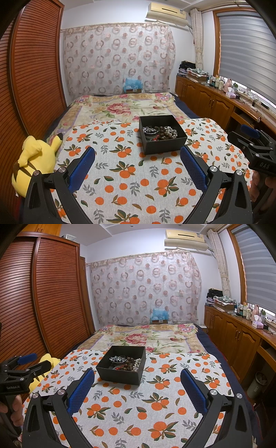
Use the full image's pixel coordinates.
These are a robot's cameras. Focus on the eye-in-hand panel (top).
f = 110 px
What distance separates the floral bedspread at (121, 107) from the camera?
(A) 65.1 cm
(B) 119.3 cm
(B)

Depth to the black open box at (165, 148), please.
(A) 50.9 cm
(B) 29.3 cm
(B)

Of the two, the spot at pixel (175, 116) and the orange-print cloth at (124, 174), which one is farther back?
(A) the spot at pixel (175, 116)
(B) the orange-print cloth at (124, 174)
(A)

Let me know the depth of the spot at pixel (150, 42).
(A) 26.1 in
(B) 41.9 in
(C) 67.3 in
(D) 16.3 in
(C)

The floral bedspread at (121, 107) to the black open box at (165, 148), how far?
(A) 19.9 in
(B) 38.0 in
(B)

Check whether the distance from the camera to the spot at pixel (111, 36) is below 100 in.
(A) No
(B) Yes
(B)

